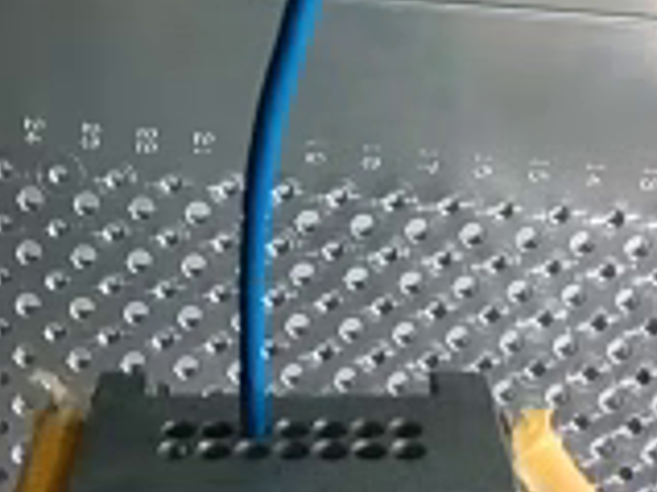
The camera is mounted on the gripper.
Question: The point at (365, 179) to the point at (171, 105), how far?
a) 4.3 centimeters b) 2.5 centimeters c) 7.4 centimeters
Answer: c)

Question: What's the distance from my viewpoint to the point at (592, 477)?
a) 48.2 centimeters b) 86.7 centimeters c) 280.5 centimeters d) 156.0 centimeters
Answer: a)

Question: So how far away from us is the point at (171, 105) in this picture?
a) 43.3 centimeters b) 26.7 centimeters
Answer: a)

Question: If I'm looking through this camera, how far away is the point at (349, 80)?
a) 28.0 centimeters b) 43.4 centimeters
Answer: b)

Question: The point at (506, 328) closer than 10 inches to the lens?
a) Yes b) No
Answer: b)

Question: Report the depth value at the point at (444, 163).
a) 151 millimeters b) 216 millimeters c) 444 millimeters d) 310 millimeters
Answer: c)

